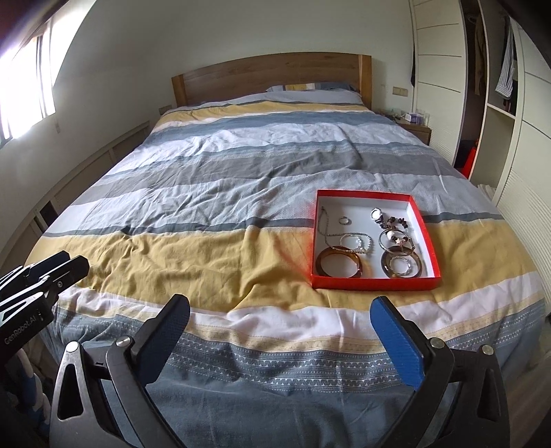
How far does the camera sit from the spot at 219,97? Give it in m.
About 1.63 meters from the camera.
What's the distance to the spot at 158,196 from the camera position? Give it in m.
Maybe 0.54 meters.
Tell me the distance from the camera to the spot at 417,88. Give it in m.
1.37 meters, roughly.
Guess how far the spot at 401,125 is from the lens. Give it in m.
1.41 meters.
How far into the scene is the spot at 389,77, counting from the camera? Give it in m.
It's about 1.41 meters away.
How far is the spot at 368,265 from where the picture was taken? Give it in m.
Roughly 0.33 meters.
